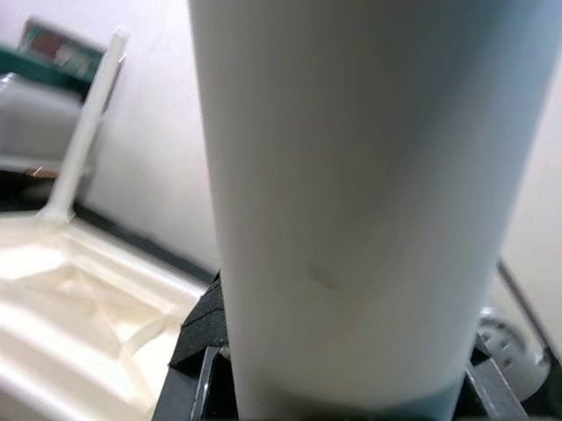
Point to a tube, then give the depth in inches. (x=342, y=202), 1.8 in
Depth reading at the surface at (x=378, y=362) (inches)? 2.2 in.
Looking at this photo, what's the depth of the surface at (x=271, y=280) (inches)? 2.1 in.
